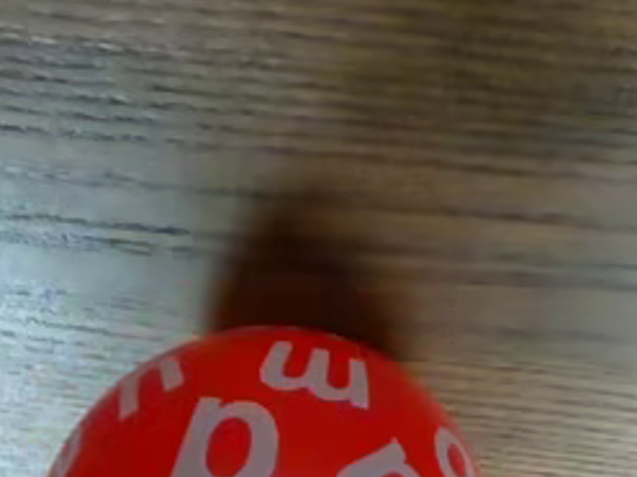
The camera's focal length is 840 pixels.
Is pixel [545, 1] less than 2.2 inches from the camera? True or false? False.
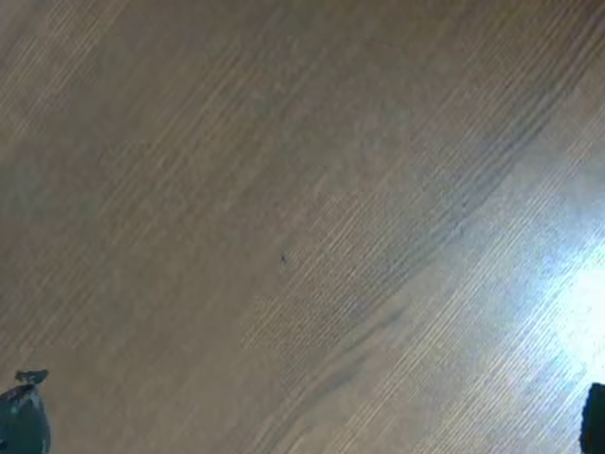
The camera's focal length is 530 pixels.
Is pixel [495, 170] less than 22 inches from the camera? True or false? True.
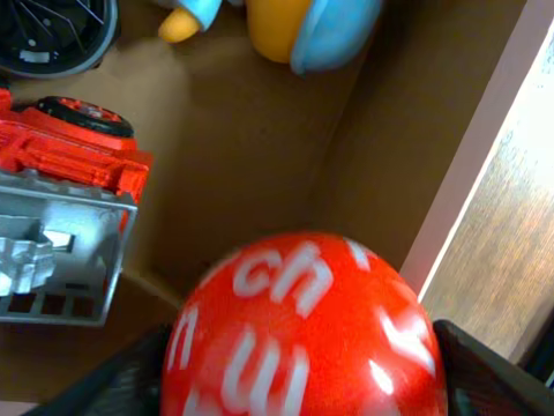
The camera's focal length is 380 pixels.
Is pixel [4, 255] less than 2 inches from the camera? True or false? False.
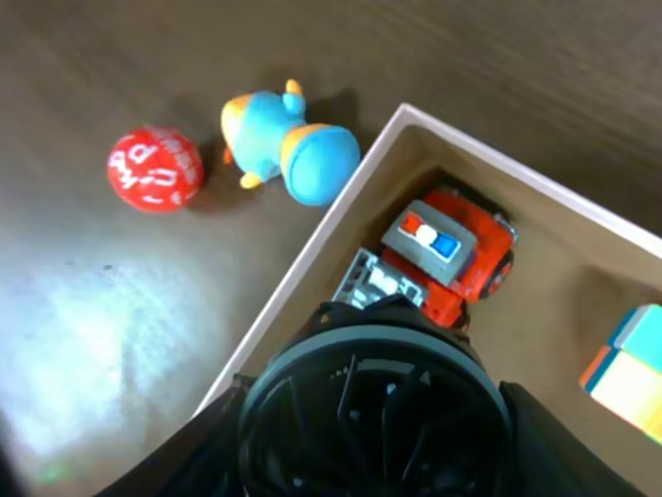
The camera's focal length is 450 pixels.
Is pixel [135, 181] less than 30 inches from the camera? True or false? True.
